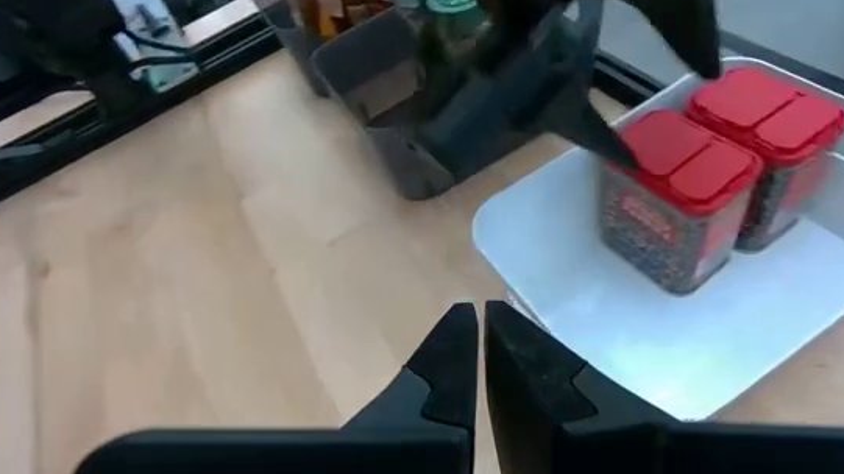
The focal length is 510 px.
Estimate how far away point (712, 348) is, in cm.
27.2
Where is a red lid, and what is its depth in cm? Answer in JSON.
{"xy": [698, 170], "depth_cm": 24.4}
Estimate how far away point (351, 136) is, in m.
0.462
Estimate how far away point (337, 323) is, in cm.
34.3
